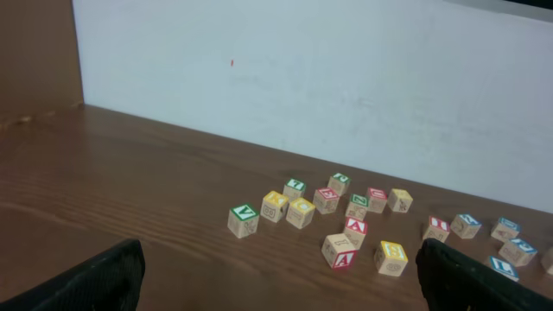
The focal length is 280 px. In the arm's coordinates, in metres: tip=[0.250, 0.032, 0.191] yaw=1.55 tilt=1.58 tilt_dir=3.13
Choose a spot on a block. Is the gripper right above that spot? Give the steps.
Block: at (339, 250)
Spot straight below the gripper: below the picture
Gap right in the picture ≈ 0.110 m
Gap up in the picture ≈ 0.191 m
Picture right, in the arm's axes = (cos(yaw), sin(yaw)) = (cos(1.55), sin(1.55)) = (0.021, 1.000)
Picture up, in the arm's axes = (-sin(yaw), cos(yaw)) = (-1.000, 0.021)
Move = gap right · picture right + gap up · picture up = 0.110 · (0.021, 1.000) + 0.191 · (-1.000, 0.021) = (-0.189, 0.114) m
New position = tip + move = (0.250, 0.032) + (-0.189, 0.114) = (0.061, 0.146) m
Length of the move = √((-0.189)² + 0.114²) = 0.221 m
Lined up (within 0.02 m)? 0.221 ≥ 0.02, so no
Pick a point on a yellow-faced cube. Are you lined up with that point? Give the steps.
Yellow-faced cube: at (300, 214)
Spot straight below the gripper: below the picture
Gap right in the picture ≈ 0.067 m
Gap up in the picture ≈ 0.259 m
Picture right, in the arm's axes = (cos(yaw), sin(yaw)) = (cos(1.55), sin(1.55)) = (0.021, 1.000)
Picture up, in the arm's axes = (-sin(yaw), cos(yaw)) = (-1.000, 0.021)
Move = gap right · picture right + gap up · picture up = 0.067 · (0.021, 1.000) + 0.259 · (-1.000, 0.021) = (-0.258, 0.072) m
New position = tip + move = (0.250, 0.032) + (-0.258, 0.072) = (-0.008, 0.104) m
Length of the move = √((-0.258)² + 0.072²) = 0.268 m
Lined up (within 0.02 m)? 0.268 ≥ 0.02, so no
